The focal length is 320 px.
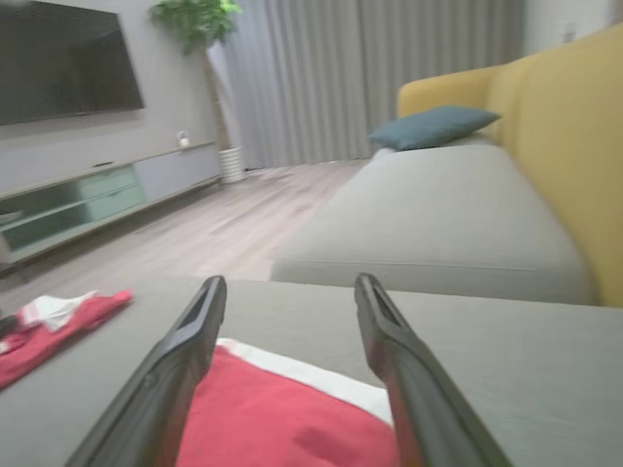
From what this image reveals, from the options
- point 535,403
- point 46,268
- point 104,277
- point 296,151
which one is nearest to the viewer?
point 535,403

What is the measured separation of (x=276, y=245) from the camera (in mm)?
1658

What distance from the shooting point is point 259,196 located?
279.9cm

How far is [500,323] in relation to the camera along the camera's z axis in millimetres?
329

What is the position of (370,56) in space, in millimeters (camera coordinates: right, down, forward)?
(596, -1824, 3470)

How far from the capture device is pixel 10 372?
1.102ft

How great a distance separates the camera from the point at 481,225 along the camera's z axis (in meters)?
0.62

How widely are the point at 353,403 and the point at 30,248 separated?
7.505 ft

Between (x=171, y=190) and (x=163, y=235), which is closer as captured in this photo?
(x=163, y=235)

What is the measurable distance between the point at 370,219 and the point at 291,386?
0.54 metres

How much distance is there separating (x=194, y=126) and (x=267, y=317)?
3487mm

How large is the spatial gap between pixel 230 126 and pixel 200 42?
915 mm

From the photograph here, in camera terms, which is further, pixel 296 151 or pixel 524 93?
pixel 296 151

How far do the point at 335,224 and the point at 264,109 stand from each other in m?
3.71

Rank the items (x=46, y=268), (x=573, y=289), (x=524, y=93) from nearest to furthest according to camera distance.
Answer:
(x=573, y=289)
(x=524, y=93)
(x=46, y=268)

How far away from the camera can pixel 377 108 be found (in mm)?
3628

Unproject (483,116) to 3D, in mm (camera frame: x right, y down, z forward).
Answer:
(786, -537, 1563)

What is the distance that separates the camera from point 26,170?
195.8cm

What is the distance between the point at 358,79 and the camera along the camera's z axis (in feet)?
11.67

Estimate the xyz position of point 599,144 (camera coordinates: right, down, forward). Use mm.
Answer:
(475, -146, 559)

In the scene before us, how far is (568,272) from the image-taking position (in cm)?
50.6

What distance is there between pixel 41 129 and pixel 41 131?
0.01 metres

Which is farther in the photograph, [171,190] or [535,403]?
[171,190]
